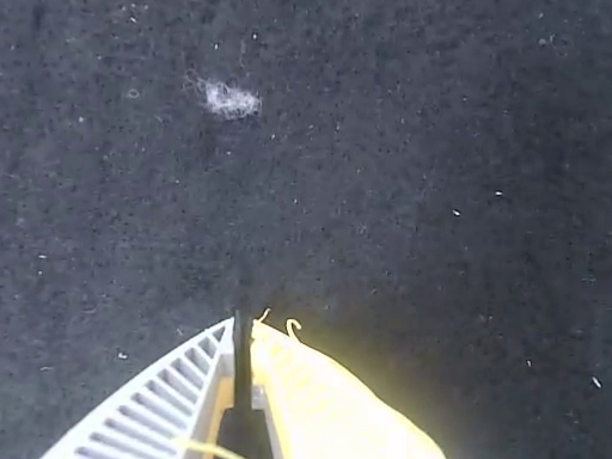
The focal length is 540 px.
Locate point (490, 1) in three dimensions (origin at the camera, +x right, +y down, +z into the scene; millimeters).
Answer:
(49, -61, 148)

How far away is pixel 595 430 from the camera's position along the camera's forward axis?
0.139m

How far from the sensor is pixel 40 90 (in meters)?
0.138

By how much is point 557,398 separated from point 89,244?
0.410 feet

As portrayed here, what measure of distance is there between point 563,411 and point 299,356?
0.076 meters

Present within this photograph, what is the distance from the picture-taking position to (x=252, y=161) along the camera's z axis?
0.140 metres

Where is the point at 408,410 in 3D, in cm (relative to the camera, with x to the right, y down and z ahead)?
(2.6, 4.6, 13.7)

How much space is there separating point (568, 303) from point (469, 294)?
26 millimetres

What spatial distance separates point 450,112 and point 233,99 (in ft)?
0.186

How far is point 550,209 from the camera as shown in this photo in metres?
0.144

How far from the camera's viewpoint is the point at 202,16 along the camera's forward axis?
5.64 inches

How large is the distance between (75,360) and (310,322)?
0.192 feet

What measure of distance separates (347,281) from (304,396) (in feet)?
0.148

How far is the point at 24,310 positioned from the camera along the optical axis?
0.437ft

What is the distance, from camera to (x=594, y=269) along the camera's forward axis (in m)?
0.143

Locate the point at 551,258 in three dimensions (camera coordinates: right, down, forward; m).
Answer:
(0.064, 0.008, 0.143)

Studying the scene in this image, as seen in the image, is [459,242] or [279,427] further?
[459,242]

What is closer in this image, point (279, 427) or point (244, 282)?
point (279, 427)

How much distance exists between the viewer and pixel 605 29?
0.491 feet

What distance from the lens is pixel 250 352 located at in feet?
0.388
